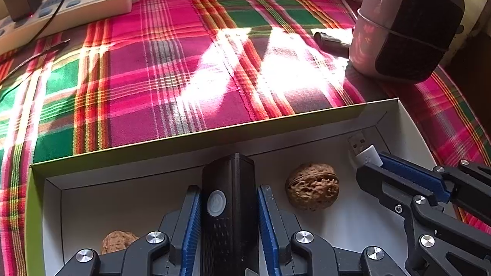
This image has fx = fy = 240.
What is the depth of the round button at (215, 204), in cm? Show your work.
Physical size ≈ 1.3 cm
Opposite edges: (210, 215), (222, 191)
Apparent size = √((222 - 210)² + (215 - 191)²) = 27 px
Distance = focal length · physical size / apparent size = 240 · 1.3 / 27 = 11.6 cm
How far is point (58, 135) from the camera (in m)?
0.14
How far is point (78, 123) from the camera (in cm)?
14.8
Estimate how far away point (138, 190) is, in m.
0.13
